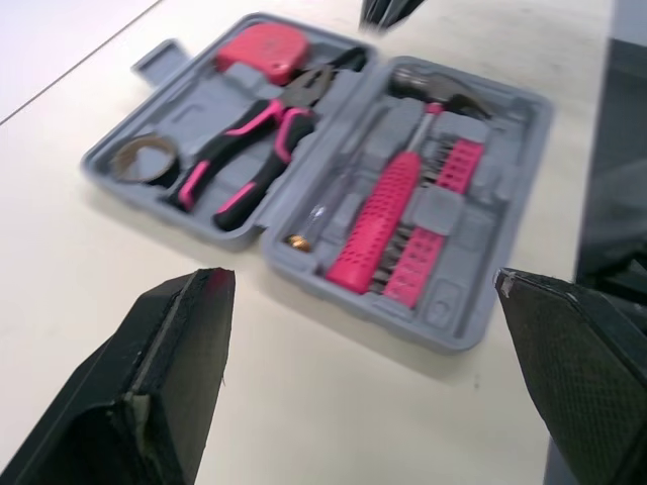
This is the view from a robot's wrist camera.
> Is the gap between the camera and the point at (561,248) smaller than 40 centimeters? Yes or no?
Yes
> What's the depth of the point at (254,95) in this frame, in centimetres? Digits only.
27.7
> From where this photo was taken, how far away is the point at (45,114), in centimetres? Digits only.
28.2
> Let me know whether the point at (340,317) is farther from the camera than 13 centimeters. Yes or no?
Yes
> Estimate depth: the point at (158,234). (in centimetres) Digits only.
22.8
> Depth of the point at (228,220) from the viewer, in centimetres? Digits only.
21.6
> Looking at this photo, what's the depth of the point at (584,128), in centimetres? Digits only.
27.8
